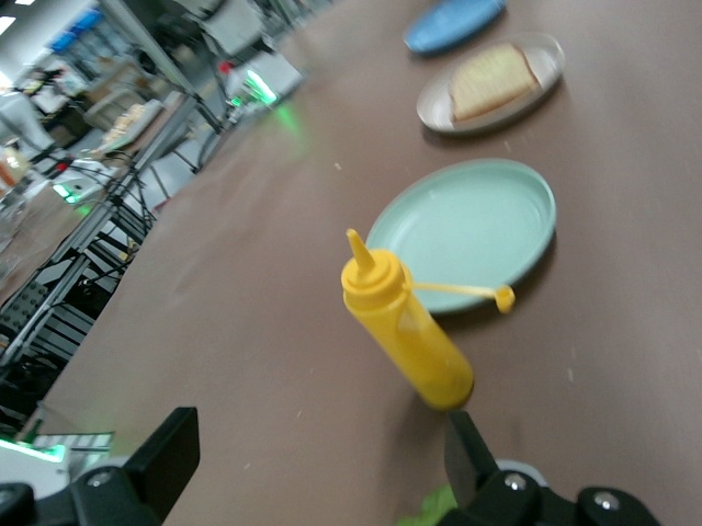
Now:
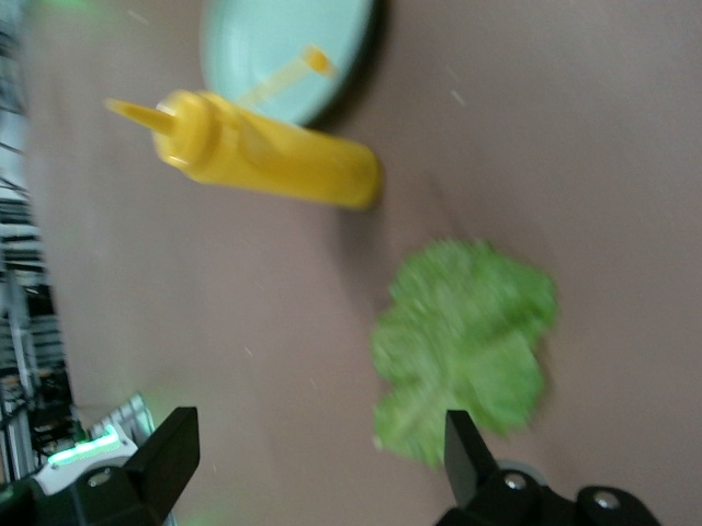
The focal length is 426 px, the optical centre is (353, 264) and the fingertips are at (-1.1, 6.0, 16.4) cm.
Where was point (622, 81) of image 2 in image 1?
out of view
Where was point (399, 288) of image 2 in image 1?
[436, 505]
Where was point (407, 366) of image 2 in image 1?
out of view
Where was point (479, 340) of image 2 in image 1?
out of view
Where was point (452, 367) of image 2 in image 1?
out of view
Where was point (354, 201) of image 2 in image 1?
[437, 401]
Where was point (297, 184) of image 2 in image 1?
[411, 360]
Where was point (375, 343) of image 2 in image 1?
out of view
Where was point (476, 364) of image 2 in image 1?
out of view
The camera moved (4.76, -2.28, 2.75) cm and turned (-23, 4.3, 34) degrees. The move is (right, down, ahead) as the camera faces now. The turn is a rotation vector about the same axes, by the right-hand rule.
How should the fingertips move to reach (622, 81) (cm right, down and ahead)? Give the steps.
In image 1: out of view, so can't triangulate
Depth ≈ 21.7 cm
Right of the camera ≈ 13.9 cm
Down from the camera ≈ -9.5 cm
Offset = (right, down, depth) - fingertips = (13.9, -9.5, 21.7) - (-1.1, 6.0, 16.4) = (15.0, -15.5, 5.3) cm
Would the fingertips close on that exact spot? no
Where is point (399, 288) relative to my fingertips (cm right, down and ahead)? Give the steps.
In image 1: (436, 505)
Lens distortion: small
With the camera's turn undone = (436, 505) rotated by (23, -4.3, -34) degrees = (458, 253)
Disparity in x = 458 - 399 = 59 px
Pixels from centre = 458 - 353 = 105 px
Depth = (focal length · move right - pixels from centre · move ahead) / disparity = (426 · 4.76 - 105 · 2.75) / 59 = (2027.76 - 288.75) / 59 = 1739.01 / 59 = 29.5 cm
Right of the camera = (x - centre x) · depth / focal length = (399 - 353) · 29.5 / 426 = 3.2 cm
Down from the camera = (y - centre y) · depth / focal length = (288 - 264) · 29.5 / 426 = 1.7 cm
Offset = (right, down, depth) - fingertips = (3.2, 1.7, 29.5) - (-1.1, 6.0, 16.4) = (4.3, -4.3, 13.1) cm
Would the fingertips close on that exact spot? no
